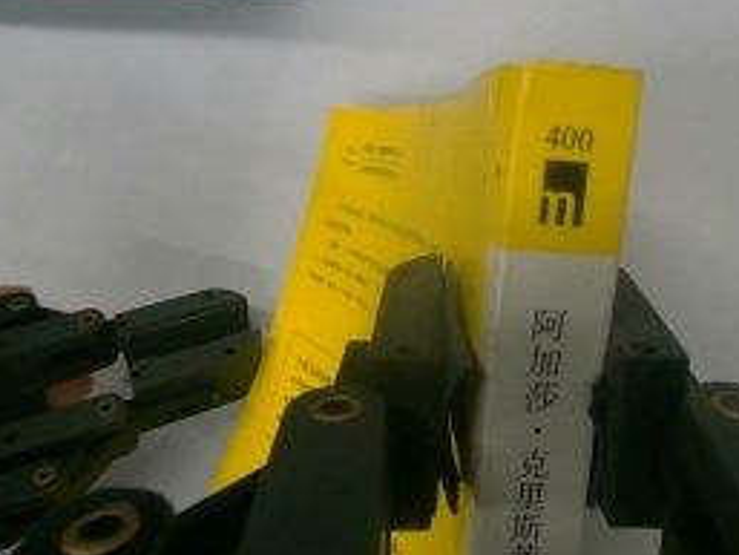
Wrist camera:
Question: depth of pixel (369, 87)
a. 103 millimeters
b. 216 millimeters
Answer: b

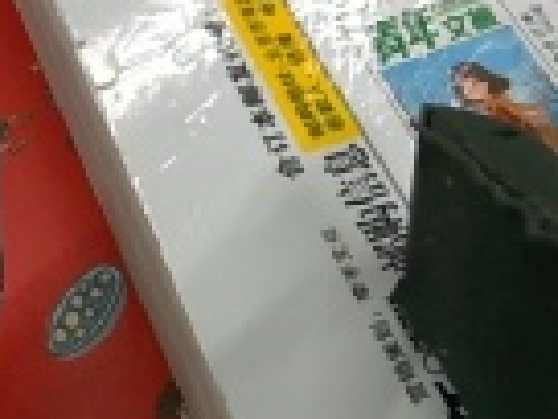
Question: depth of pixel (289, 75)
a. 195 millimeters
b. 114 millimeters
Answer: b

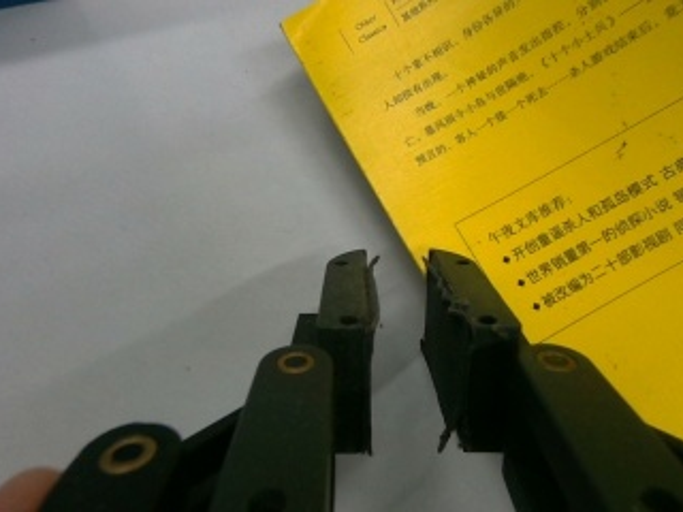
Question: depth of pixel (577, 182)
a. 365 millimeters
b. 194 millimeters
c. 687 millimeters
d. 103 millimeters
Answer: d

